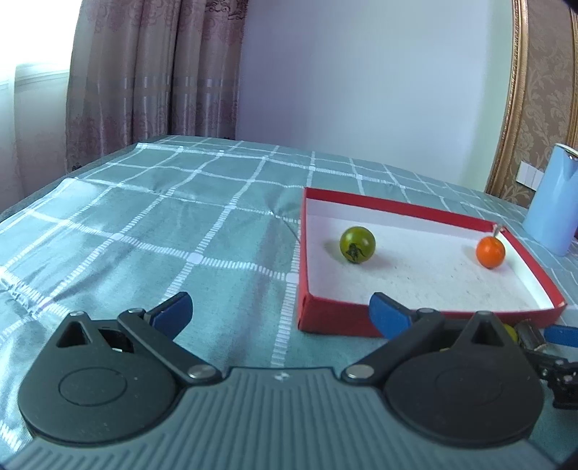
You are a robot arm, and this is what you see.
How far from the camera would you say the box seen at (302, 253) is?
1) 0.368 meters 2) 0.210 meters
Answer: 2
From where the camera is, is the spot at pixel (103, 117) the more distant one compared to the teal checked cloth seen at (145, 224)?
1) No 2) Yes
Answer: 2
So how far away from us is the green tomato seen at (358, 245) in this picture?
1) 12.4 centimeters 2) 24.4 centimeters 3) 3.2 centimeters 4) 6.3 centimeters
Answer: 2
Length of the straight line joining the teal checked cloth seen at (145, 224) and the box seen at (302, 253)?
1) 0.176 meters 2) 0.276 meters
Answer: 1
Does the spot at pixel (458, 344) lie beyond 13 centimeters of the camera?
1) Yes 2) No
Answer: 2
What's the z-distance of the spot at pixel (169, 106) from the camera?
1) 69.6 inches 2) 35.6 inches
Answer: 2
